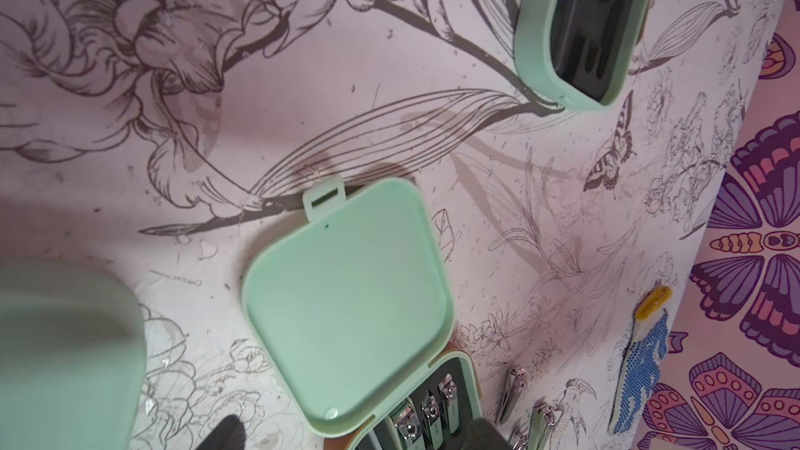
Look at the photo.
Query: Could you tell me the width of the lid in meters?
Result: 0.110
Query: What's the camera's distance to the lid in meters?
Result: 0.183
Query: I want to know how far the mint-green case at (533, 27) is from the camera. I need it in meters.
Result: 0.190
